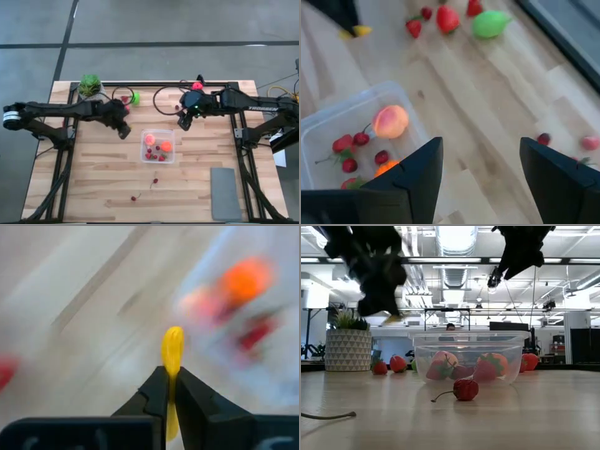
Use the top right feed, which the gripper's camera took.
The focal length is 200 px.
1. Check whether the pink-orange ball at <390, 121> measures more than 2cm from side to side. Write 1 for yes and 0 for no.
1
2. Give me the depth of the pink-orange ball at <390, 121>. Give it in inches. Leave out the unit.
11.9
